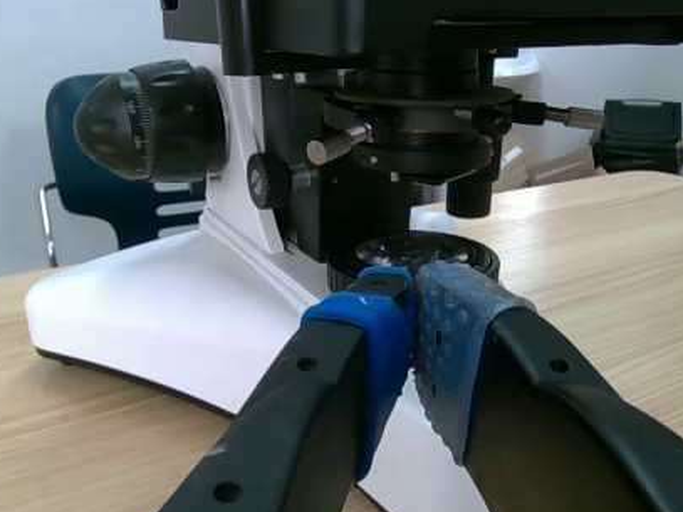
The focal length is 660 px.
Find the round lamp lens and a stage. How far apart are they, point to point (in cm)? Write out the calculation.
Round lamp lens: pixel (433, 245), depth ≈ 25.2 cm
Stage: pixel (485, 14), depth ≈ 14.7 cm
Offset across the image ≈ 4.3 cm
Depth offset = 25.2 − 14.7 = 10.5 cm
Straight-line distance = √(offset across the image² + depth offset²) = √(4.3² + 10.5²) = 11.3 cm
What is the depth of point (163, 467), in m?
0.27
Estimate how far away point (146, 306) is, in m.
0.29
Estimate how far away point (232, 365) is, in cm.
26.5
